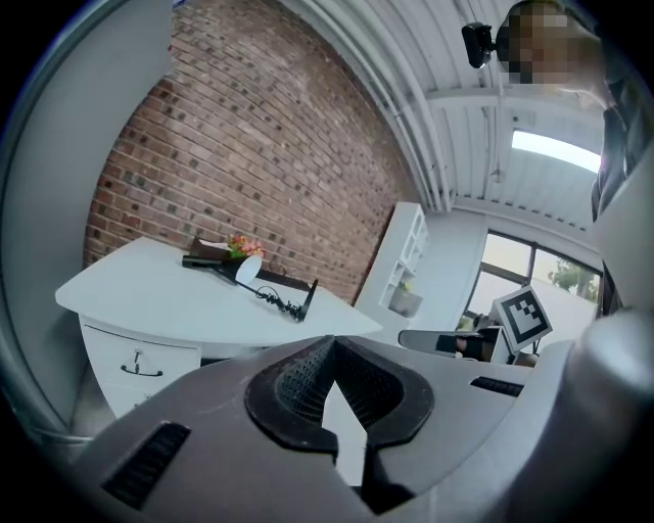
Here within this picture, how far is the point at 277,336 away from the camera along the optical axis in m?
0.386

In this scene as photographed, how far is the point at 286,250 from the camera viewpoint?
0.989 metres

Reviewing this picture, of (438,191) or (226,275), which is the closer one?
(226,275)

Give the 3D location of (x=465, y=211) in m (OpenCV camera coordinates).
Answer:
(2.289, -0.817, 2.058)

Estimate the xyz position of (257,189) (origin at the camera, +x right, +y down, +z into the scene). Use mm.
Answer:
(-395, -383, 747)

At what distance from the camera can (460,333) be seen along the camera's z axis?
157 millimetres

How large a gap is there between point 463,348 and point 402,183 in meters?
2.022

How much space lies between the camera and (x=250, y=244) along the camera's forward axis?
60.5 cm

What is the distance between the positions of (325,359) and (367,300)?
1.566 metres

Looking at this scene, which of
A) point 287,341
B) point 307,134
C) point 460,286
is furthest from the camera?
point 460,286

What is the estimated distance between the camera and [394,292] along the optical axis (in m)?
1.472

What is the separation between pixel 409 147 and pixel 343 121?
932 mm

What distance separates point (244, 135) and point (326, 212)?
0.714m

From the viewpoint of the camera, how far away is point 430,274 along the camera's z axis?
2.170m

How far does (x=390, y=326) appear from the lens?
4.396 ft

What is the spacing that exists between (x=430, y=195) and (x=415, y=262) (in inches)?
43.35

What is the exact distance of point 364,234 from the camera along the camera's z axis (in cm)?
148.4

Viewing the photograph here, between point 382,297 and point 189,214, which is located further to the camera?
point 382,297

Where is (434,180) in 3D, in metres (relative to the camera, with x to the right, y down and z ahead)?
(1.372, -1.050, 1.666)

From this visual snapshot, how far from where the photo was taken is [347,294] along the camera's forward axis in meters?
1.605

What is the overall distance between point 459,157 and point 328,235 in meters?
2.090

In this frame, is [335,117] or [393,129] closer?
[335,117]

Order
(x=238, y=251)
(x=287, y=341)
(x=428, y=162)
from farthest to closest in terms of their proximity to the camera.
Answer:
(x=428, y=162) > (x=238, y=251) > (x=287, y=341)
